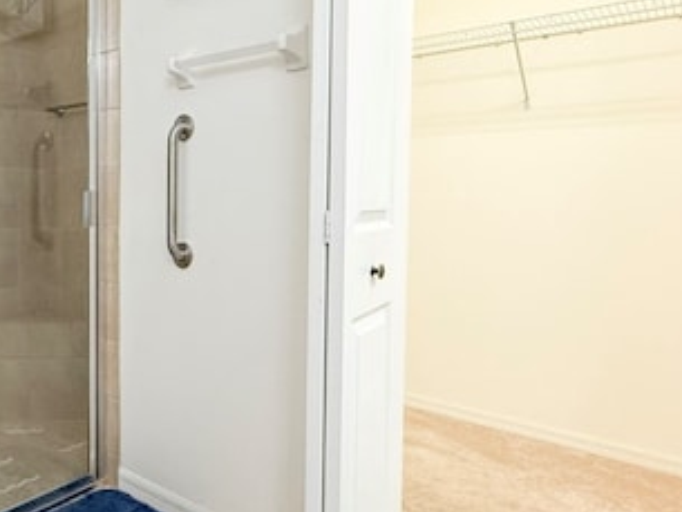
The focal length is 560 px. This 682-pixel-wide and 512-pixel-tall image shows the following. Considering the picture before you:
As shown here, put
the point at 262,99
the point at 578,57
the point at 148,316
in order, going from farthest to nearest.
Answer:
the point at 578,57, the point at 148,316, the point at 262,99

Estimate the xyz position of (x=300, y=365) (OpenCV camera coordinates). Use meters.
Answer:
(-0.14, 0.30, 1.59)

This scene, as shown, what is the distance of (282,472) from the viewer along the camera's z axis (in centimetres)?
165

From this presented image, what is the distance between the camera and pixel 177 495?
6.03 ft

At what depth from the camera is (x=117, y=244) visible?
6.30ft

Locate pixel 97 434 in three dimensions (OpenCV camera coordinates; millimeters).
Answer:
(-941, 681, 2013)

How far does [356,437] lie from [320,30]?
85 cm

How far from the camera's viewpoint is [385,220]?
1.39m

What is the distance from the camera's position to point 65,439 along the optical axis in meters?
1.98

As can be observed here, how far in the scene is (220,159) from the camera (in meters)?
1.64

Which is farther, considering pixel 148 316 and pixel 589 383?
pixel 589 383

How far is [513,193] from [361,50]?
5.90 ft

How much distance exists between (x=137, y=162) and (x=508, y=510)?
178 cm

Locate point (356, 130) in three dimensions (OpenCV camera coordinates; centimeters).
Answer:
(1, -26, 115)

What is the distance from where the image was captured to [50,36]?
6.13 feet

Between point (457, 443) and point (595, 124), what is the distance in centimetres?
149

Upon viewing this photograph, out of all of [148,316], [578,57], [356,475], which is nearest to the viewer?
[356,475]

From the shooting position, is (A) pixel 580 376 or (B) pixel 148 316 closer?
(B) pixel 148 316

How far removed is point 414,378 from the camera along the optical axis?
3.13 m

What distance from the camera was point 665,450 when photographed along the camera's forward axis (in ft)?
8.75

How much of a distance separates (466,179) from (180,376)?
1.73 meters

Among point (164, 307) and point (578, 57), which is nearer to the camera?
point (164, 307)

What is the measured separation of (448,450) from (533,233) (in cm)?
102
